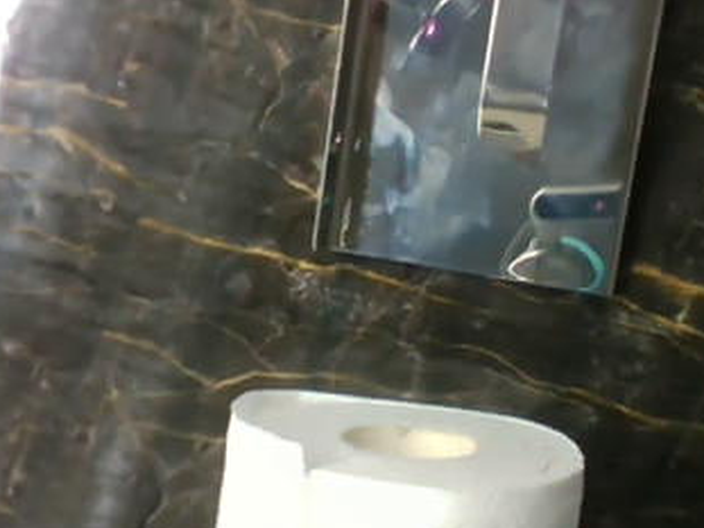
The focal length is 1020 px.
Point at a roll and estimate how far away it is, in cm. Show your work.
Location: (385, 492)
Edges: (225, 480), (576, 521)
Size in pixels = sqrt((576 - 225)^2 + (521 - 480)^2) = 353 px
Actual size: about 9.5 cm
Distance = focal length * actual size / size in pixels = 1020 * 9.5 / 353 = 27.5 cm
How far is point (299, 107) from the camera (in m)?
0.342
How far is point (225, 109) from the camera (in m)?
0.343
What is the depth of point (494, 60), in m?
0.266
